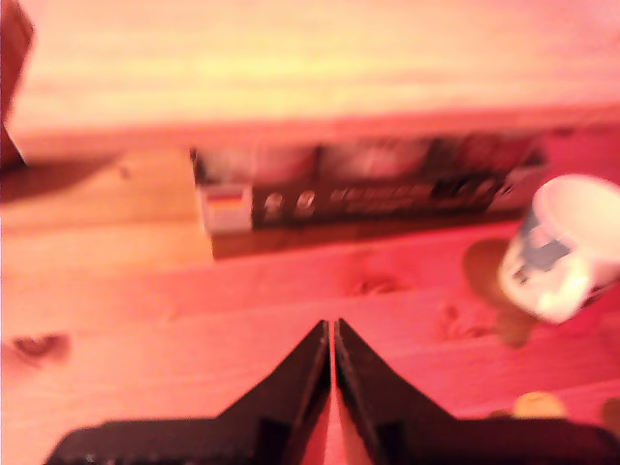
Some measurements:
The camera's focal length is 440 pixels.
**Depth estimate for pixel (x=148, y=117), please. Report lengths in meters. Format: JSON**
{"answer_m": 0.235}

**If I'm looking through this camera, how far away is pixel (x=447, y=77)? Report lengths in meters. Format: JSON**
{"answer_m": 0.303}

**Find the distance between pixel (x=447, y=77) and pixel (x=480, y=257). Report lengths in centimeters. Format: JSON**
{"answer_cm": 16.2}

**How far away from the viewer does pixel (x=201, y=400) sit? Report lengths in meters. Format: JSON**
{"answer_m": 0.281}

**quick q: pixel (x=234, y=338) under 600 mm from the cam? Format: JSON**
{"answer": true}

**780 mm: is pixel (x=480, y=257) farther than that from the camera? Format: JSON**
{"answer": false}

